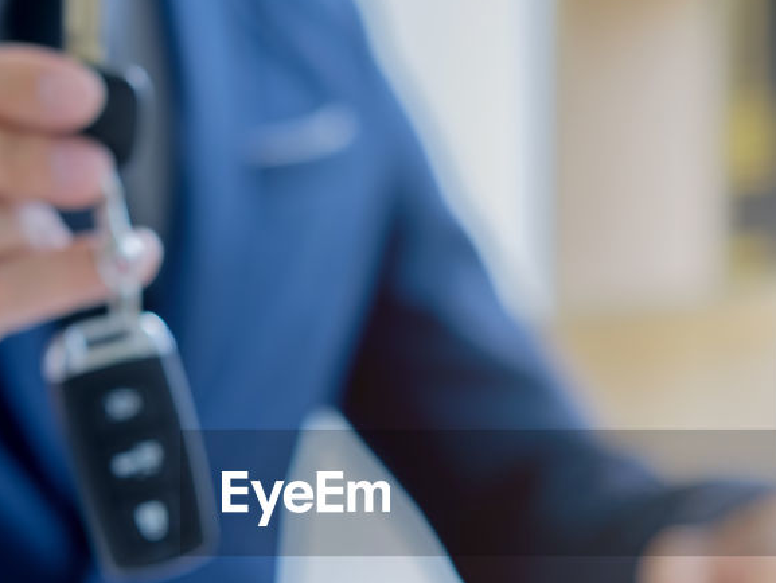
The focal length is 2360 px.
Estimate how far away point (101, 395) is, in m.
0.674
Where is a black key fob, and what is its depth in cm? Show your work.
Pixel: (135, 444)
Opposite edges: (100, 317), (166, 572)
Size in the image = sqrt((166 - 100)**2 + (572 - 317)**2) = 263 px
Physical size ~ 7.6 cm
Distance from the camera = focal length * physical size / size in the image = 2360 * 7.6 / 263 = 68.2 cm
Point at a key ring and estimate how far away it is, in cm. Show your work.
Pixel: (119, 251)
Opposite edges: (110, 174), (127, 321)
Size in the image = sqrt((127 - 110)**2 + (321 - 174)**2) = 148 px
Physical size ~ 4.4 cm
Distance from the camera = focal length * physical size / size in the image = 2360 * 4.4 / 148 = 70.2 cm
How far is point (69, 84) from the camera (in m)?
0.644
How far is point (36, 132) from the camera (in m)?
0.678
